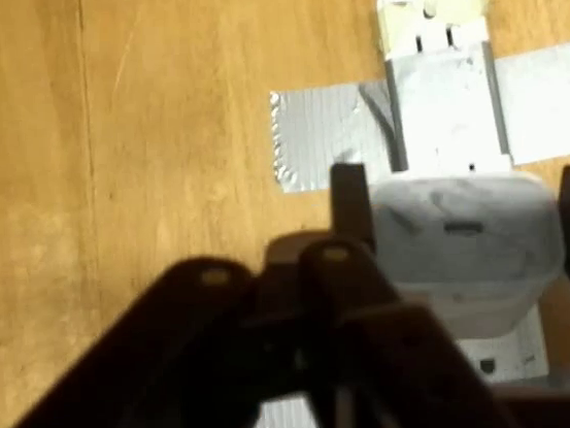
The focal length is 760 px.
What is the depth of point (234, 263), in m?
0.12
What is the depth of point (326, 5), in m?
0.35
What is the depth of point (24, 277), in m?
0.37
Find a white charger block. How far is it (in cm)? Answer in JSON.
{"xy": [470, 237], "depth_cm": 16.1}
